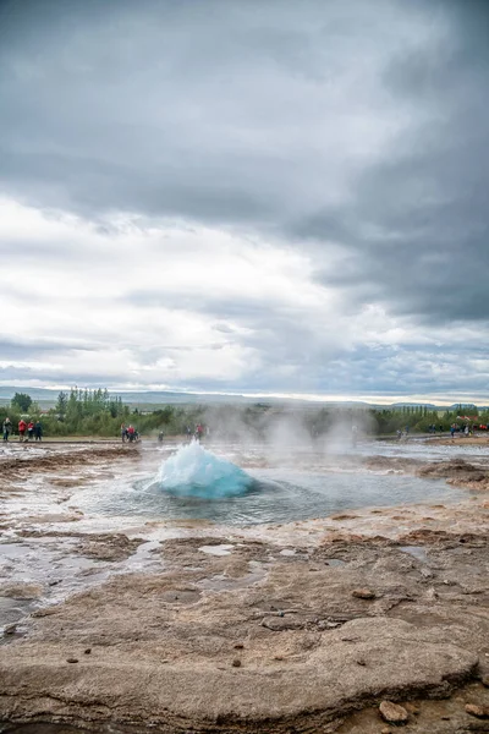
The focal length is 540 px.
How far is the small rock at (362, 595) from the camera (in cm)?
576.6
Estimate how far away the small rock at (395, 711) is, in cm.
344.0
